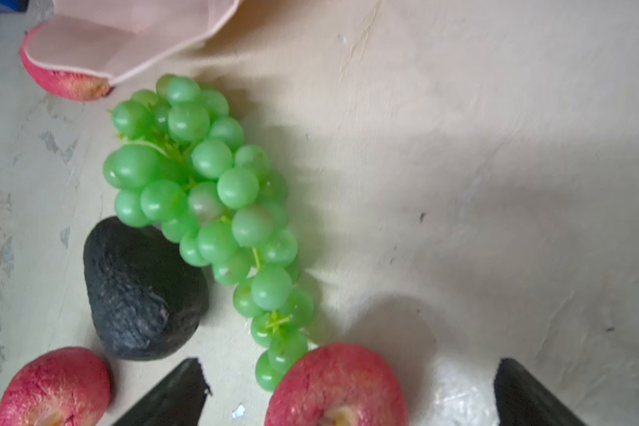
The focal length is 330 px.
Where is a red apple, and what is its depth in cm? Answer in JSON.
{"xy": [336, 419], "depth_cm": 11.5}
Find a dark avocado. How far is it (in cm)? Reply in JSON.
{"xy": [148, 291], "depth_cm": 16.6}
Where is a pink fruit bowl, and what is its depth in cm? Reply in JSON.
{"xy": [128, 17], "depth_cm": 22.0}
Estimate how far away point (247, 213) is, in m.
0.143
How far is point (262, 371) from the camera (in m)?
0.159
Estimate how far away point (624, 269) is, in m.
0.117
